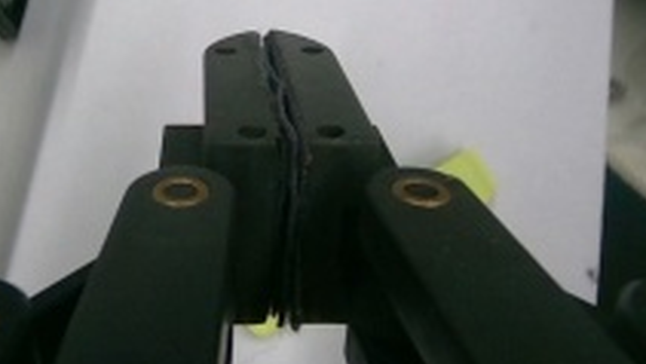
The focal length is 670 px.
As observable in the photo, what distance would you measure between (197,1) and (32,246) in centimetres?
7.2

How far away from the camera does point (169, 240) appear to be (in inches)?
2.62

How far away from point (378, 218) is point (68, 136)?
102mm

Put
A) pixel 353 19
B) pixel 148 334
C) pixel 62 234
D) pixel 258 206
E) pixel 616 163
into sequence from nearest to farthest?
pixel 148 334
pixel 258 206
pixel 62 234
pixel 353 19
pixel 616 163

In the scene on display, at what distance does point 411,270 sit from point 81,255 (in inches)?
4.06

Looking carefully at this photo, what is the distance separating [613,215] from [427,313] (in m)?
0.188

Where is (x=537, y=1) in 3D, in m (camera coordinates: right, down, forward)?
(0.056, -0.049, 0.184)

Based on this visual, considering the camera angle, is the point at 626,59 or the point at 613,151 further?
the point at 626,59

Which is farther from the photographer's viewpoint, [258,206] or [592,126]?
[592,126]

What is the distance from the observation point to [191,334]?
0.184 ft

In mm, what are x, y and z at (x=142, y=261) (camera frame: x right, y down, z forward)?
(-17, 8, 63)

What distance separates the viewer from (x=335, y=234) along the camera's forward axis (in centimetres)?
8.5

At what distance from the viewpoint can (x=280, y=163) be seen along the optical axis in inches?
3.31

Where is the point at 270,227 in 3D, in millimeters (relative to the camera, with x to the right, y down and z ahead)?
(-7, 6, 85)

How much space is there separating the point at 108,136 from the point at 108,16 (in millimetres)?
30

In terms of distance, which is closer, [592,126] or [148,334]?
[148,334]

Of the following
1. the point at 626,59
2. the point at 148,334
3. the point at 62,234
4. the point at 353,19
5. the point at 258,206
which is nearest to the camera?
the point at 148,334

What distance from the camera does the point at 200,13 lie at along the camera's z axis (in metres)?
0.162

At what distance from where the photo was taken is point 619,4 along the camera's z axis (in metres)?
0.265

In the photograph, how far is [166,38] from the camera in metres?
0.159

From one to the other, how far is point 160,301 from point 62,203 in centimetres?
10.0

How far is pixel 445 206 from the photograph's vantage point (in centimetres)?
7.7

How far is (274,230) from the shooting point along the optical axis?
86mm
